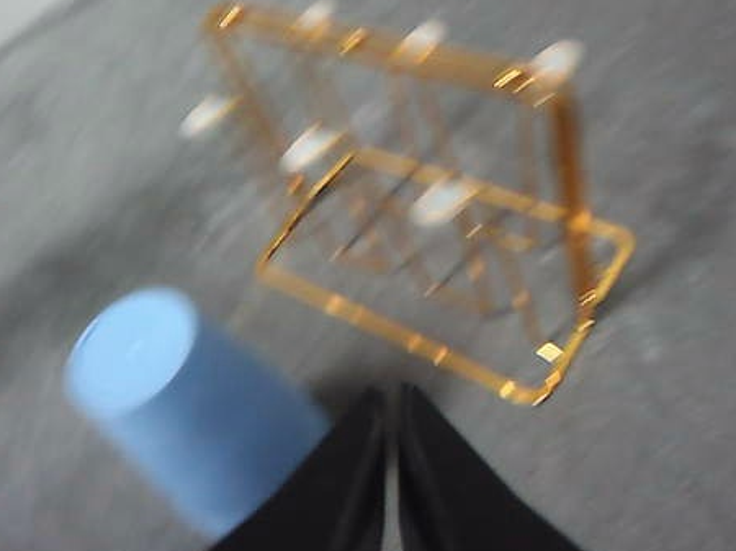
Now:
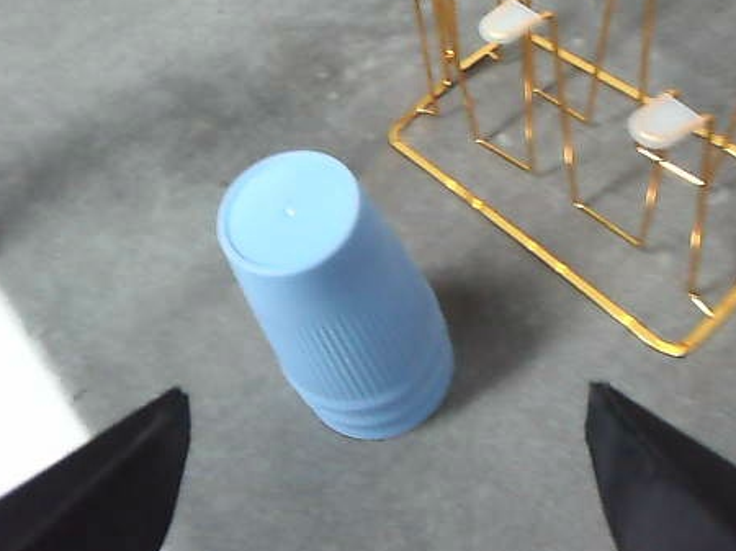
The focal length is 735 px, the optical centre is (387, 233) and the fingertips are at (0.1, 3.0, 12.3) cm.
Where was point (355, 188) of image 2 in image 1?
[193, 314]
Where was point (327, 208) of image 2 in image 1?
[168, 336]
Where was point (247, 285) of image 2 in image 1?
[109, 424]
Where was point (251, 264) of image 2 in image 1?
[105, 403]
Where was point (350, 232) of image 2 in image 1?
[191, 353]
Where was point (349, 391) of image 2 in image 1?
[234, 509]
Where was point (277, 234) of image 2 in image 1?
[125, 371]
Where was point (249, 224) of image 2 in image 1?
[98, 369]
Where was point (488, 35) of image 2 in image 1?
[292, 165]
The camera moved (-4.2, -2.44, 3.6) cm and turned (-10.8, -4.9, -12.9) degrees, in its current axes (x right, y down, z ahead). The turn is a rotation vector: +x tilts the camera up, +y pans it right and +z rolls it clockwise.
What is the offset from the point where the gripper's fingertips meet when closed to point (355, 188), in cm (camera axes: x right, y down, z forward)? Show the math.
Same point in image 1: (193, 314)
Lens distortion: small
Corrected for the turn = (193, 314) rotated by (10.8, 4.9, 12.9) degrees = (261, 138)
Shift in x = 261 - 355 = -94 px
Pixels from centre = 261 - 387 = -126 px
Depth = (focal length * move right - pixels from centre * move ahead) / shift = (735 * (-4.2) - (-126) * 3.6) / (-94) = (-3087 - (-453.6)) / (-94) = -2633.4 / (-94) = 28.0 cm
Right of the camera = (x - centre x) * depth / focal length = (355 - 387) * 28.0 / 735 = -1.2 cm
Down from the camera = (y - centre y) * depth / focal length = (188 - 233) * 28.0 / 735 = -1.7 cm
From the fingertips = (right, down, depth) - fingertips = (-1.2, -1.7, 28.0) - (0.1, 3.0, 12.3) = (-1.3, -4.7, 15.7) cm
Between the fingers? no
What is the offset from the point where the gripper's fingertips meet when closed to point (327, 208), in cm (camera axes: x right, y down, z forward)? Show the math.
Same point in image 1: (168, 336)
Lens distortion: small
Corrected for the turn = (168, 336) rotated by (10.8, 4.9, 12.9) degrees = (233, 154)
Shift in x = 233 - 327 = -94 px
Pixels from centre = 233 - 387 = -154 px
Depth = (focal length * move right - pixels from centre * move ahead) / shift = (735 * (-4.2) - (-154) * 3.6) / (-94) = (-3087 - (-554.4)) / (-94) = -2532.6 / (-94) = 26.9 cm
Right of the camera = (x - centre x) * depth / focal length = (327 - 387) * 26.9 / 735 = -2.2 cm
Down from the camera = (y - centre y) * depth / focal length = (208 - 233) * 26.9 / 735 = -0.9 cm
From the fingertips = (right, down, depth) - fingertips = (-2.2, -0.9, 26.9) - (0.1, 3.0, 12.3) = (-2.3, -3.9, 14.6) cm
Between the fingers? no
